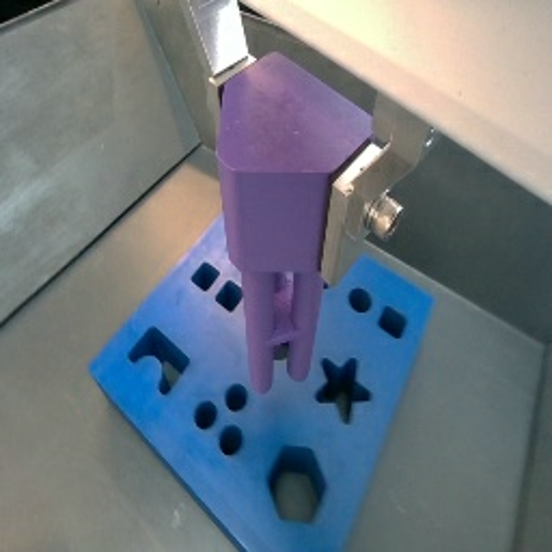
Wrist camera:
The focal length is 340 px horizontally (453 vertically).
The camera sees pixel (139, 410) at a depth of 27.1 cm.
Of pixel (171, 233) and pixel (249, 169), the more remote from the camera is pixel (171, 233).
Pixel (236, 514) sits 23.4 cm from the camera.
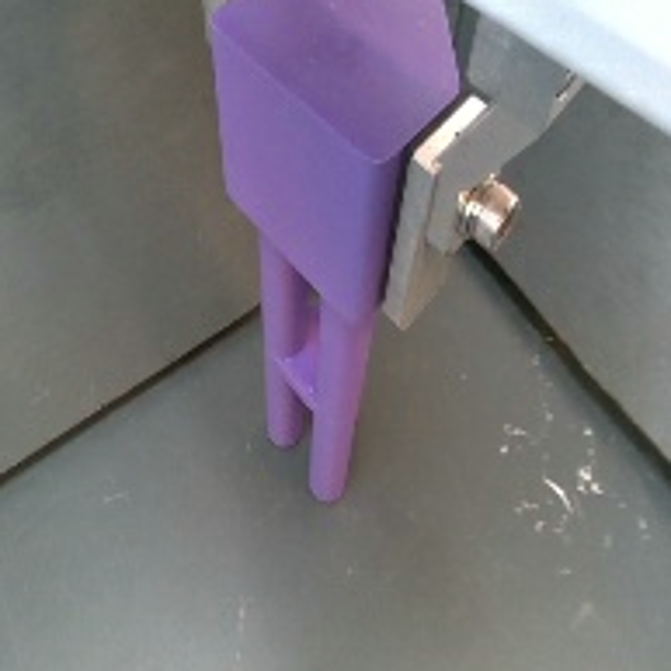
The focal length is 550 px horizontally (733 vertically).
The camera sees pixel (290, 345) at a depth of 20.4 cm.
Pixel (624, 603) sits 22.6 cm from the camera.
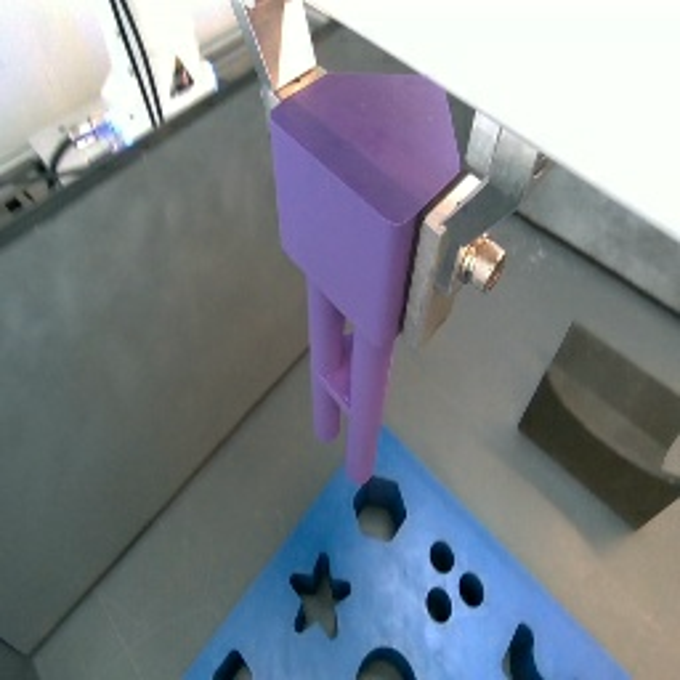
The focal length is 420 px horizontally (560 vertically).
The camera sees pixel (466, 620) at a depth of 29.7 cm.
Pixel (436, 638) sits 29.2 cm from the camera.
